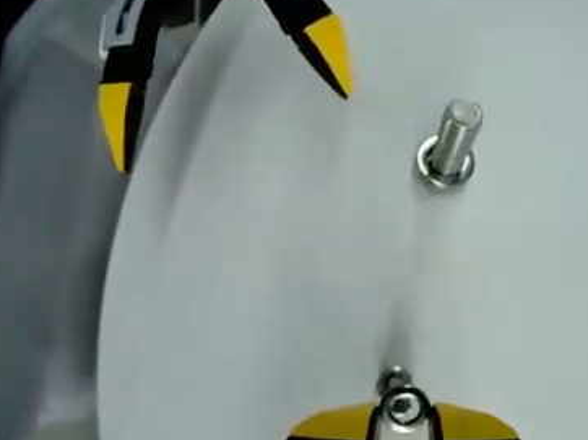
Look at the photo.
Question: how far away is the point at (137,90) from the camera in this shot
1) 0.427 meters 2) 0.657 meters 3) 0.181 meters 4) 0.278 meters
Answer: 3)

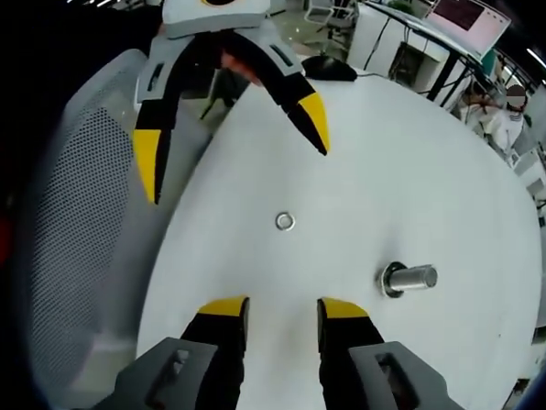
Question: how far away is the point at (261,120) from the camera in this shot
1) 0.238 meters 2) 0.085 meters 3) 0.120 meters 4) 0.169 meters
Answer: 1)

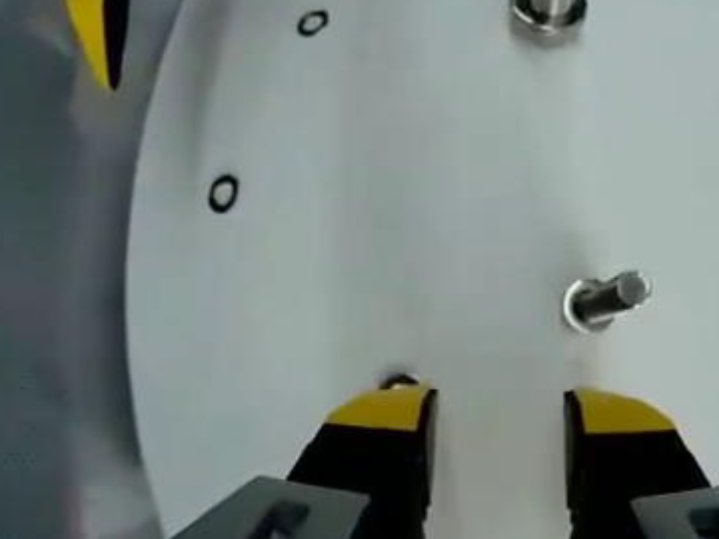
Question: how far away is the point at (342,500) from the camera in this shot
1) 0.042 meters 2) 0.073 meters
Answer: 2)

